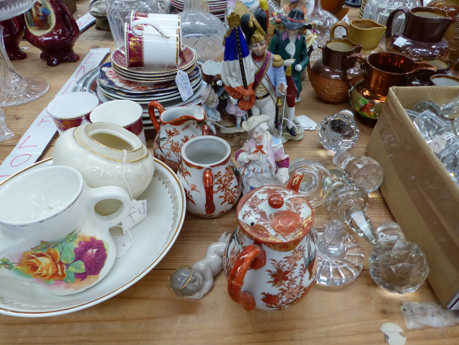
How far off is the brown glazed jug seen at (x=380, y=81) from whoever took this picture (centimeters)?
61.2cm
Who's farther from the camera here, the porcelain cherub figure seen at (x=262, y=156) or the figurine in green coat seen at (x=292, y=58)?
The figurine in green coat
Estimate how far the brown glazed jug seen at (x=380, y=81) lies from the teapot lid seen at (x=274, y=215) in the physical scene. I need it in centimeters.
36.9cm
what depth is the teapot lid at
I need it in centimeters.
35.6cm
